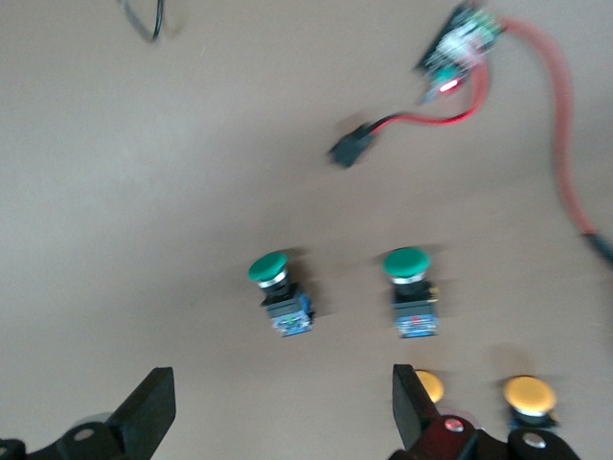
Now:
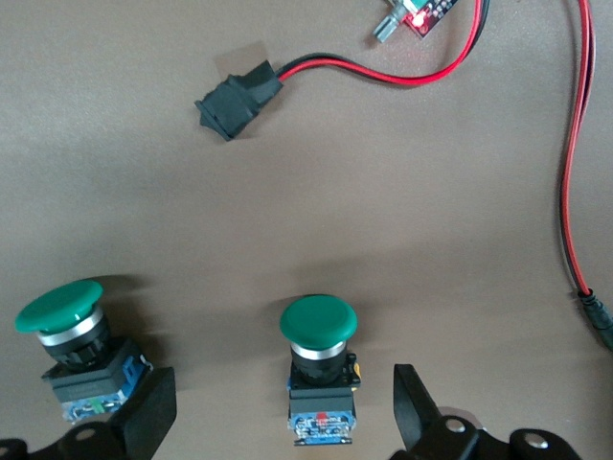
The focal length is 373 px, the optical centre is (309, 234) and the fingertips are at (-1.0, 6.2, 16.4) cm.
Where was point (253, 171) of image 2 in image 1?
[361, 182]
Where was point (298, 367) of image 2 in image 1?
[397, 290]
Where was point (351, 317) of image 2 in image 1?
[425, 258]
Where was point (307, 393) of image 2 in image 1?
[403, 305]
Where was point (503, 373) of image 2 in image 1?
[535, 291]
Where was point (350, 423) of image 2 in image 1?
[433, 321]
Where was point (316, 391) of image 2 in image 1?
[409, 303]
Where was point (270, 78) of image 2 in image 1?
[366, 133]
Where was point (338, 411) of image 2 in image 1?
[424, 315]
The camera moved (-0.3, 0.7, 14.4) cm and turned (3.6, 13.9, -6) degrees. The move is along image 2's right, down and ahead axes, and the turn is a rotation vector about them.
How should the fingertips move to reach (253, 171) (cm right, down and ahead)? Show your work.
In image 1: (361, 182)
Lens distortion: small
Without the rotation = (361, 182) rotated by (-3.6, -13.9, 6) degrees = (274, 207)
Shift in y = 207 - 171 = 36 px
Pixels from centre = 207 - 234 = -27 px
Depth = (focal length × move down - pixels from centre × move ahead) / shift = (373 × 0.7 - (-27) × 14.4) / 36 = (261.1 - (-388.8)) / 36 = 649.9 / 36 = 18.1 cm
Right of the camera = (x - centre x) × depth / focal length = (253 - 309) × 18.1 / 373 = -2.7 cm
Down from the camera = (y - centre y) × depth / focal length = (171 - 234) × 18.1 / 373 = -3.1 cm
From the fingertips = (right, down, depth) - fingertips = (-2.7, -3.1, 18.1) - (-1.0, 6.2, 16.4) = (-1.7, -9.3, 1.7) cm
Would closing now pinch that exact spot? no
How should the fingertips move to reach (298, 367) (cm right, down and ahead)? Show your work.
In image 1: (397, 290)
Lens distortion: small
Without the rotation = (397, 290) rotated by (-3.6, -13.9, 6) degrees = (298, 317)
Shift in y = 317 - 367 = -50 px
Pixels from centre = 317 - 234 = 83 px
Depth = (focal length × move down - pixels from centre × move ahead) / shift = (373 × 0.7 - 83 × 14.4) / (-50) = (261.1 - 1195.2) / (-50) = -934.1 / (-50) = 18.7 cm
Right of the camera = (x - centre x) × depth / focal length = (298 - 309) × 18.7 / 373 = -0.6 cm
Down from the camera = (y - centre y) × depth / focal length = (367 - 234) × 18.7 / 373 = 6.7 cm
From the fingertips = (right, down, depth) - fingertips = (-0.6, 6.7, 18.7) - (-1.0, 6.2, 16.4) = (0.4, 0.5, 2.3) cm
Would closing now pinch that exact spot? no
